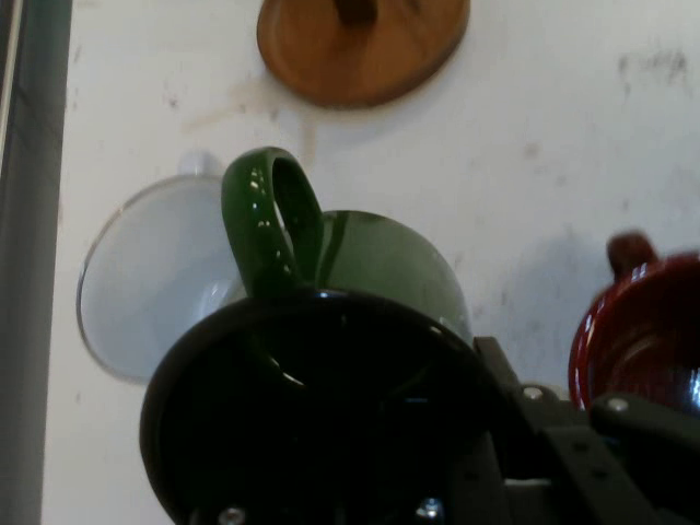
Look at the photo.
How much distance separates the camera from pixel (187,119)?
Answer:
49.2 cm
